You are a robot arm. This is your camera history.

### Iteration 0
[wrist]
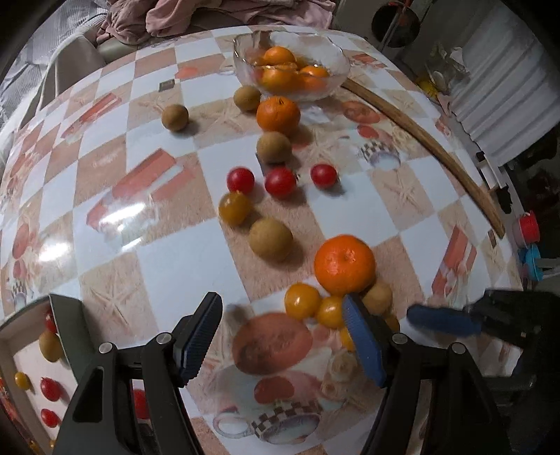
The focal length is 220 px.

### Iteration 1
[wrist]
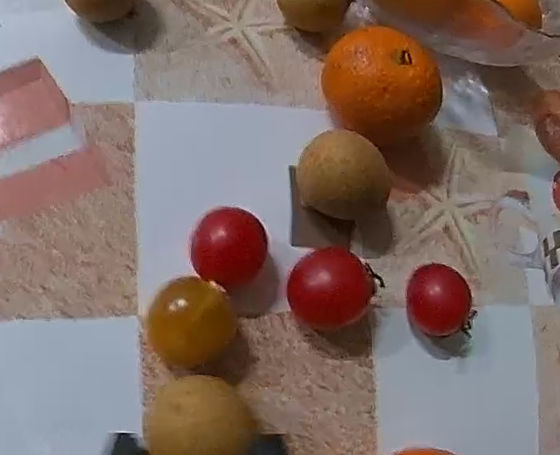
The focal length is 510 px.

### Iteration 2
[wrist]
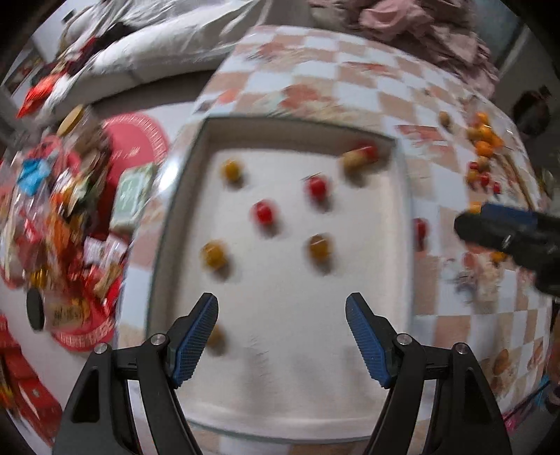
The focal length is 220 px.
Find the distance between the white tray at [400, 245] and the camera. Its depth is about 6.9 inches.
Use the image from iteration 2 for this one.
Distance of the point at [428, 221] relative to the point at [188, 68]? About 49.4 inches.
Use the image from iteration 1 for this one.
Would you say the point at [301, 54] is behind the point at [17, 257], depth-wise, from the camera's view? yes
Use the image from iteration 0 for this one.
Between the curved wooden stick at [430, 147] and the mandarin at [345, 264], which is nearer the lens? the mandarin
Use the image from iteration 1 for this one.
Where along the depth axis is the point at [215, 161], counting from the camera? The point at [215, 161] sits about 5.8 inches away.
